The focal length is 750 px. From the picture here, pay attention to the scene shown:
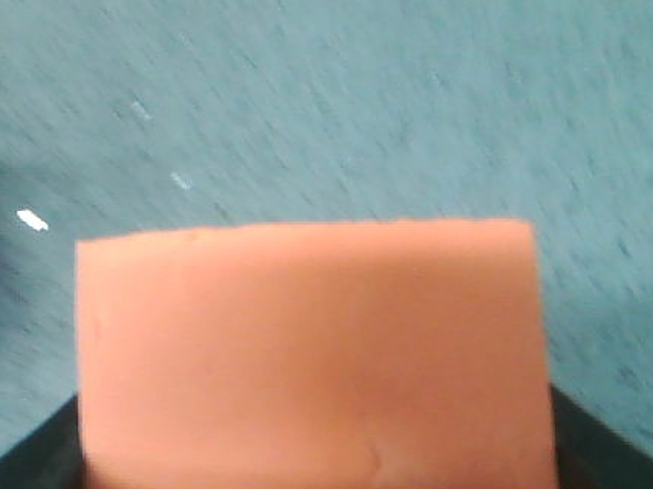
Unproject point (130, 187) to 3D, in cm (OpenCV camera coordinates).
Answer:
(-6.8, -2.0, 26.1)

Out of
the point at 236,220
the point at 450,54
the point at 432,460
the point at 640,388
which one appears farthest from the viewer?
the point at 450,54

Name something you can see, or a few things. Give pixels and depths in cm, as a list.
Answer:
- orange cube [308, 417]: 8.7 cm

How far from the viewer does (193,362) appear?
88mm

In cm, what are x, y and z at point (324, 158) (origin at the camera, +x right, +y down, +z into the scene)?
(-0.1, -3.1, 26.6)

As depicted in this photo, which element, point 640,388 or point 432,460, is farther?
point 640,388

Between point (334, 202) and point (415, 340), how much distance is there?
0.564 ft

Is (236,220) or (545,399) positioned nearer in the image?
(545,399)

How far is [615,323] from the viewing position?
0.236 meters

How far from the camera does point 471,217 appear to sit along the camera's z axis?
9.99 inches

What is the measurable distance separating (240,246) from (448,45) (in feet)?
0.712

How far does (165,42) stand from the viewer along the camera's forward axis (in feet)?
0.949

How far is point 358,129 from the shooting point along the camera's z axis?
0.270 m

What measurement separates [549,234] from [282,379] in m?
0.182

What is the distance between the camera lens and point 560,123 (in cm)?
26.9

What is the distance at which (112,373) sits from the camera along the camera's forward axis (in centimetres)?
8.9

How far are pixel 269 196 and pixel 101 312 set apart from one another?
0.172m

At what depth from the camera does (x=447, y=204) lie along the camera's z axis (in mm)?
257
